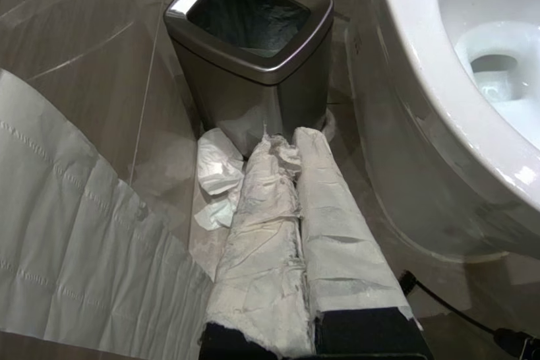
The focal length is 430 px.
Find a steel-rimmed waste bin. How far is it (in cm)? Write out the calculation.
Pixel: (248, 17)
Edge pixels: (185, 75), (332, 21)
Size in the image = sqrt((332 - 185)^2 + (75 - 21)^2) = 157 px
True size ≈ 24.2 cm
Depth = focal length * true size / size in the image = 430 * 24.2 / 157 = 66.3 cm
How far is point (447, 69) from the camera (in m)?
0.397
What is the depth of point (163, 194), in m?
0.657
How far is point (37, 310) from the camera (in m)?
0.199
